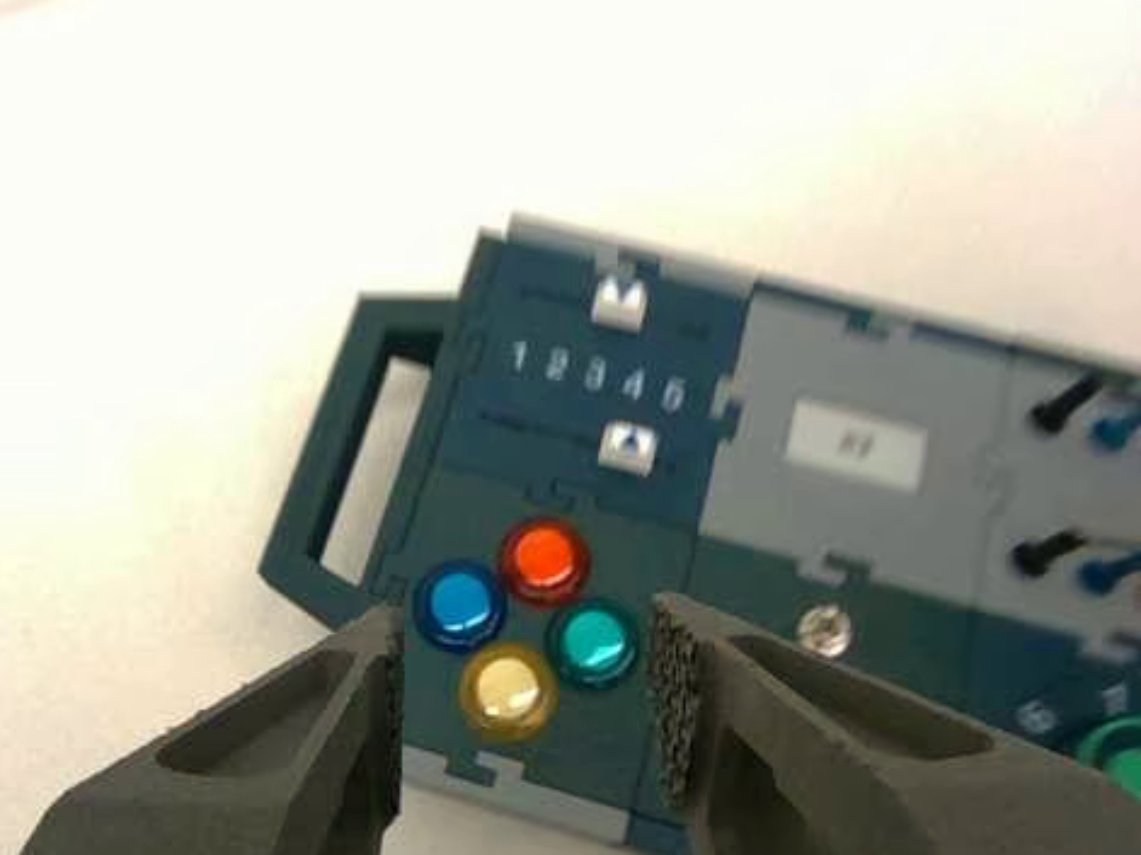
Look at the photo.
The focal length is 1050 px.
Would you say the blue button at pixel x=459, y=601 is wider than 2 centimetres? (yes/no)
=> yes
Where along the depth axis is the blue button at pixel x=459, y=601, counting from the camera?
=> 0.365 metres
